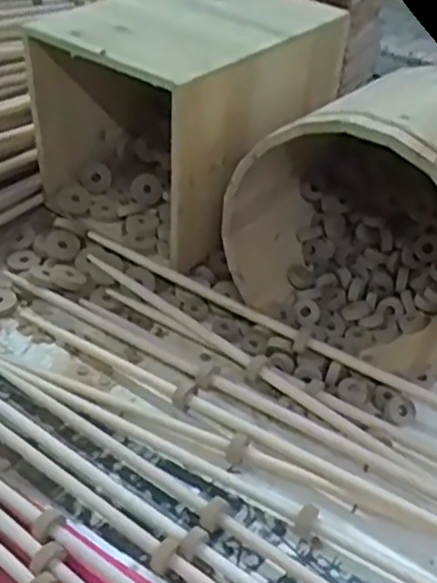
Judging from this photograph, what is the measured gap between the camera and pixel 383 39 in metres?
2.298

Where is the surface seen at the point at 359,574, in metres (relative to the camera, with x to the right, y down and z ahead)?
(0.100, 0.201, 0.470)

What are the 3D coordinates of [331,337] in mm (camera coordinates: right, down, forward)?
(104, 42, 623)

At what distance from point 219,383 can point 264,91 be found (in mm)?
288

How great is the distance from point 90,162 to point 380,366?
39.2 centimetres

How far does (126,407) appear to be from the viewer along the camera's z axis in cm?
57.8

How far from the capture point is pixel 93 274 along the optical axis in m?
0.685

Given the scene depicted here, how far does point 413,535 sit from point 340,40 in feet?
1.653

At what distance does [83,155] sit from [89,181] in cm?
3.1

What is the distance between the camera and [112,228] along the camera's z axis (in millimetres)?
722

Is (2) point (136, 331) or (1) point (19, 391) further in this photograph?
(2) point (136, 331)

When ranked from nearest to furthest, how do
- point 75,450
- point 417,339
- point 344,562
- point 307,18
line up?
point 344,562, point 75,450, point 417,339, point 307,18

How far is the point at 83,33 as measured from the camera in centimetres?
62.3

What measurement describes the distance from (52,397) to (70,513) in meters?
0.116

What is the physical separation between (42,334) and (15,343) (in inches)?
1.01

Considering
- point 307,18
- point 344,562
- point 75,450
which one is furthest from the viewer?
point 307,18

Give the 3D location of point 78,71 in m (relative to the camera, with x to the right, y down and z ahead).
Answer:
(-0.142, -0.222, 0.707)

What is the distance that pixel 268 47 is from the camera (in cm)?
63.2

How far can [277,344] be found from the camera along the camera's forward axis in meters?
0.604

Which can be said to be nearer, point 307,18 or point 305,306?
point 305,306

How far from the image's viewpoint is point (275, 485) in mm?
528

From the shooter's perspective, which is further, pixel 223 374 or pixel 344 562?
pixel 223 374

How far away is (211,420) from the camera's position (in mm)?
570
